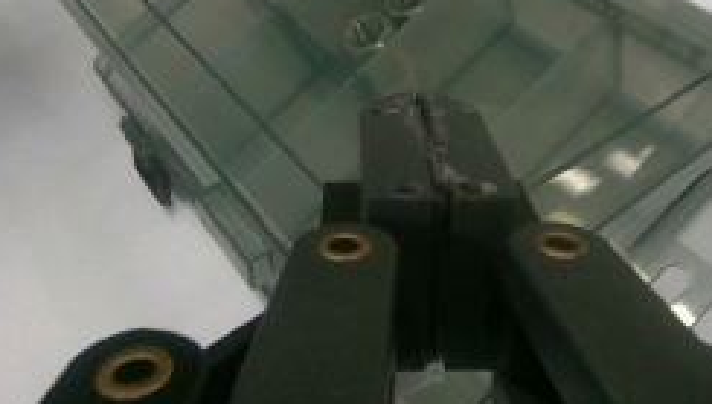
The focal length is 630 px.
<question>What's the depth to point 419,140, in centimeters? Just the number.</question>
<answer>10.0</answer>
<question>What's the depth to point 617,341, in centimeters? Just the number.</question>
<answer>6.1</answer>
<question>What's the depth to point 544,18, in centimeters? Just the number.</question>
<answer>23.1</answer>
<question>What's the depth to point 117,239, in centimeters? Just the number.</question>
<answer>26.1</answer>
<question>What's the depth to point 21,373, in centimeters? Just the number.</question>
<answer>25.1</answer>
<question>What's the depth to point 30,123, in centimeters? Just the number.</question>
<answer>31.1</answer>
